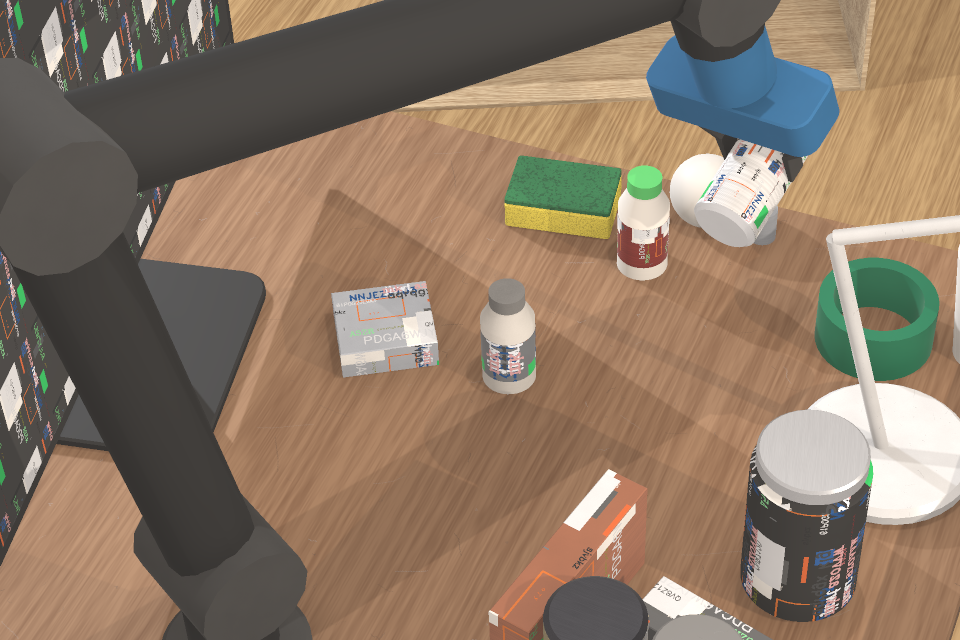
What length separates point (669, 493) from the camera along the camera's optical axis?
67.02 inches

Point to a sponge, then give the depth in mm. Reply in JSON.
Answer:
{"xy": [563, 197], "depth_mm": 1904}

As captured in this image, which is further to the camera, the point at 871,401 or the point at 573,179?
the point at 573,179

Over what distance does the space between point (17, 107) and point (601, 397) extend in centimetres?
74.4

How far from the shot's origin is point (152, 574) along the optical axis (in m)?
1.494

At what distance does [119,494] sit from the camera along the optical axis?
5.641ft

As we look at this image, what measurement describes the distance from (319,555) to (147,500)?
30.5cm

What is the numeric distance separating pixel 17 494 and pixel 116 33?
36.7cm

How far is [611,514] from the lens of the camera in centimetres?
157.0

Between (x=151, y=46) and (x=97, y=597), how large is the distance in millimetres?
449

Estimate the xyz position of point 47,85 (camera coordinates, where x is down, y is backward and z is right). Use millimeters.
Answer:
(-130, -1176, -240)

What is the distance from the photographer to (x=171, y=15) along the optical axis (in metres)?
1.774

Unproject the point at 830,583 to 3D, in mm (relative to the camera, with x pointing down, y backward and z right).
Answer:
(196, -1573, 260)

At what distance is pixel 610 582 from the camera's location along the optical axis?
150.4 cm

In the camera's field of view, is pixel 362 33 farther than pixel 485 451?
No

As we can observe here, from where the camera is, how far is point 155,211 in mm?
1795

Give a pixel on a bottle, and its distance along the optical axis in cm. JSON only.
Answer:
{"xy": [508, 338], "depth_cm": 173.6}

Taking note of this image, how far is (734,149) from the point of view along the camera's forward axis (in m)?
1.640

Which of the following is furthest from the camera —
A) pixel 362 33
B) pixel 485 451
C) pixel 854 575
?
pixel 485 451
